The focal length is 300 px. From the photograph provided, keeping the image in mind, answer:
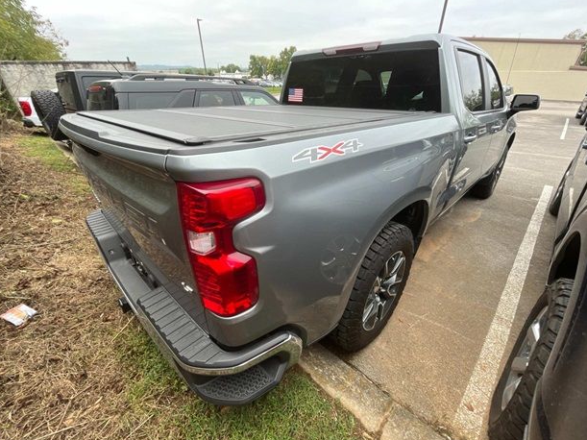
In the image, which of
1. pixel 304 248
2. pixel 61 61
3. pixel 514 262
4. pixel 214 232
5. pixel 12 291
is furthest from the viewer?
pixel 61 61

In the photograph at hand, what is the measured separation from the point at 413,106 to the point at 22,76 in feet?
40.6

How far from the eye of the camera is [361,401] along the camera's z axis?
68.0 inches

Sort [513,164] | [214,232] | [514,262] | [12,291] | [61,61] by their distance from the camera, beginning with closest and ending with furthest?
[214,232]
[12,291]
[514,262]
[513,164]
[61,61]

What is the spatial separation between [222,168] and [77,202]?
4.36m

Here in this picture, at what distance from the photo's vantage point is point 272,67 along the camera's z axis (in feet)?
262

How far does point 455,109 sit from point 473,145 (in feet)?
1.72

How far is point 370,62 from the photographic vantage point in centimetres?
289

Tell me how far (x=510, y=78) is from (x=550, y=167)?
38.2 m

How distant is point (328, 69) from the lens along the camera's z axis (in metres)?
3.27

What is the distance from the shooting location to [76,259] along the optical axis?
3.00 metres

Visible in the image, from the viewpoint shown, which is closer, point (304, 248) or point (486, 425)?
point (304, 248)

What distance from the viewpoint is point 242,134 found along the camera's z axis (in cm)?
131

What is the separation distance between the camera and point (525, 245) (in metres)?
3.45

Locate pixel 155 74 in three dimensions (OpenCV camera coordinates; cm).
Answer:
(-284, -299, 628)

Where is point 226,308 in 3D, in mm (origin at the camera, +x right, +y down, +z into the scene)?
(-256, 339, 1157)

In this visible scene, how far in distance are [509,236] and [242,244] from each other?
384 centimetres

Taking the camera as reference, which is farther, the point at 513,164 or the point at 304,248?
the point at 513,164

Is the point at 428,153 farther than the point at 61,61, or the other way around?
the point at 61,61

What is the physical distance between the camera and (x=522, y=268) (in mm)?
3025

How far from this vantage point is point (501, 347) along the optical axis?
2135 mm

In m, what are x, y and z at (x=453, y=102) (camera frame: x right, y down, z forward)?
(1.30, -0.95, 2.43)

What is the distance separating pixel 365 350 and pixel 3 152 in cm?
646
